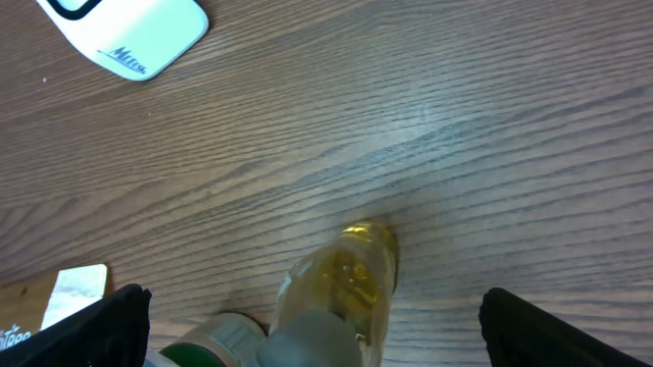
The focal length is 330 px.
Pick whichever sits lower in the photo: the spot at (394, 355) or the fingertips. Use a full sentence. In the photo, the spot at (394, 355) appears lower than the fingertips.
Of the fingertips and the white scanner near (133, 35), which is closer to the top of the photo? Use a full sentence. The white scanner near (133, 35) is closer to the top edge than the fingertips.
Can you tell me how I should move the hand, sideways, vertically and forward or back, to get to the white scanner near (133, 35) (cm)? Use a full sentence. To land the fingertips on the white scanner near (133, 35), translate the gripper 14.2 cm to the left, 6.9 cm up and 19.2 cm forward.
